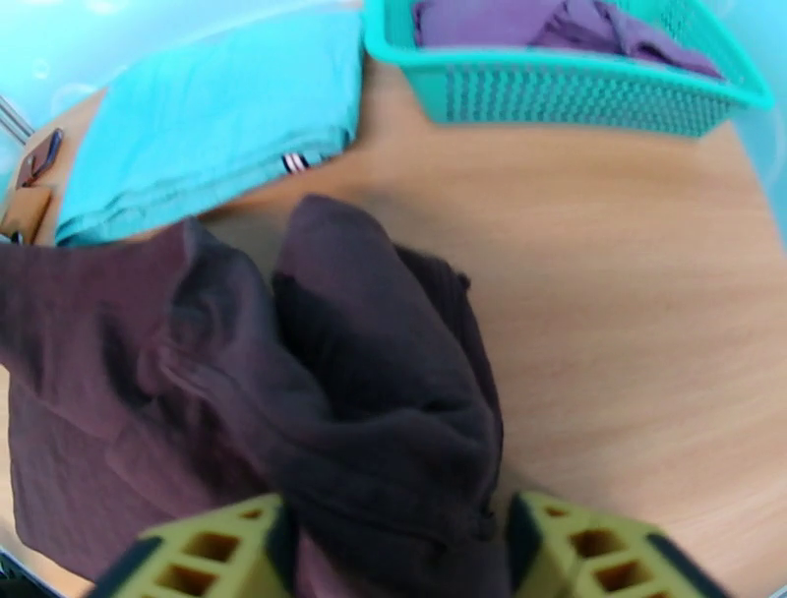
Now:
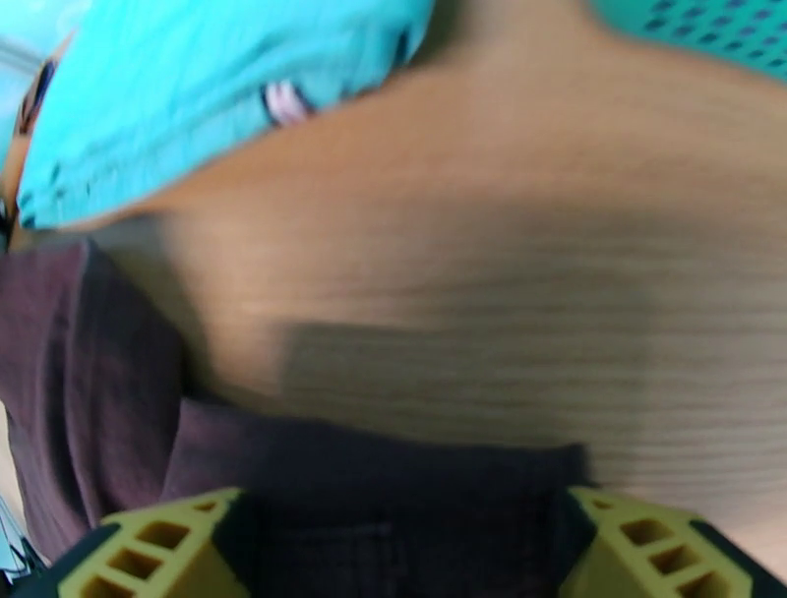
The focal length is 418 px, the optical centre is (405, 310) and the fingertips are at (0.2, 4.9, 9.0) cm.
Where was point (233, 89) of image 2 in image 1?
[273, 154]
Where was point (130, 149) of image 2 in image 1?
[192, 184]
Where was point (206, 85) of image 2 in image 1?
[255, 151]
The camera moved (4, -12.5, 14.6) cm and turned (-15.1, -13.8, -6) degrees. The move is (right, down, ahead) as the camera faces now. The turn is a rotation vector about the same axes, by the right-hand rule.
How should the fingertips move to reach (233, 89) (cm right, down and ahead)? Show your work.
Match in image 1: (273, 154)
Lens distortion: small
Corrected for the turn = (273, 154) rotated by (15.1, 13.8, 6) degrees = (391, 12)
Shift in x = 391 - 233 = 158 px
Pixels from centre = 391 - 405 = -14 px
Depth = (focal length * move right - pixels from centre * move ahead) / shift = (418 * 4 - (-14) * 14.6) / 158 = (1672 - (-204.4)) / 158 = 1876.4 / 158 = 11.9 cm
Right of the camera ≈ -6.1 cm
Down from the camera ≈ -7.7 cm
From the fingertips = (right, down, depth) - fingertips = (-6.1, -7.7, 11.9) - (0.2, 4.9, 9.0) = (-6.3, -12.6, 2.9) cm
Is that point where the fingertips would close? no
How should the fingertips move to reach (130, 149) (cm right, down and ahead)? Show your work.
Match in image 1: (192, 184)
Lens distortion: too large to triangulate
Depth by eye ≈ 15.1 cm
Right of the camera ≈ -13.1 cm
Down from the camera ≈ -7.6 cm
From the fingertips = (right, down, depth) - fingertips = (-13.1, -7.6, 15.1) - (0.2, 4.9, 9.0) = (-13.3, -12.5, 6.1) cm
Is that point where the fingertips would close? no
